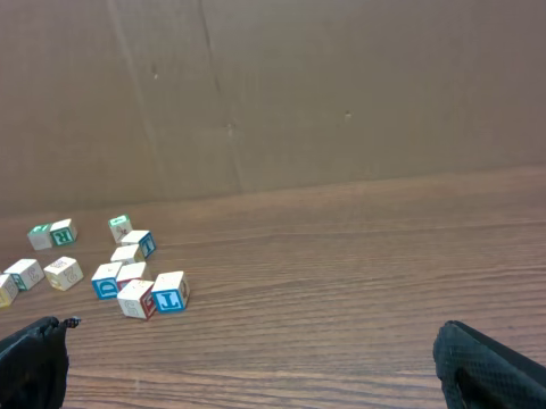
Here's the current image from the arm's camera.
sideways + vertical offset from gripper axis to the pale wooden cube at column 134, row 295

Left: 132 mm and down: 178 mm

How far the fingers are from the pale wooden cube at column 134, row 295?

Approximately 325 mm

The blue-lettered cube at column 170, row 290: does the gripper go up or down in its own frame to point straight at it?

Down

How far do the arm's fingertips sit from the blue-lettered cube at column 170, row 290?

Approximately 310 mm

